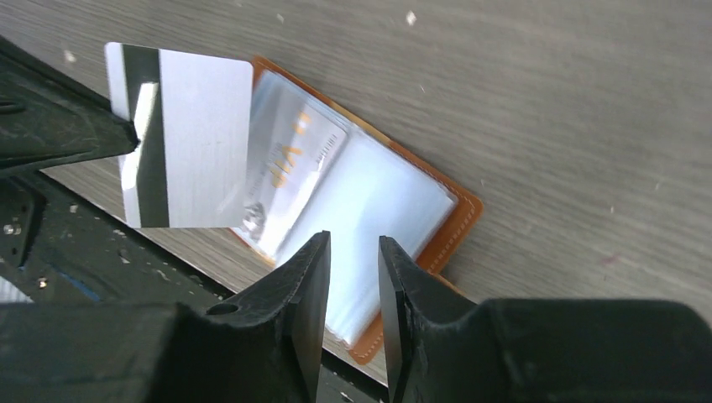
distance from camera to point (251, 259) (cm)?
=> 23.0cm or so.
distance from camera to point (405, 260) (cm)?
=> 11.1cm or so.
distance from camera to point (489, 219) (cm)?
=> 17.8cm or so.
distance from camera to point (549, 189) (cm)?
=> 16.8cm or so.
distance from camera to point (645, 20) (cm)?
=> 15.2cm or so.
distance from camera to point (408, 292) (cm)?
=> 8.6cm or so.
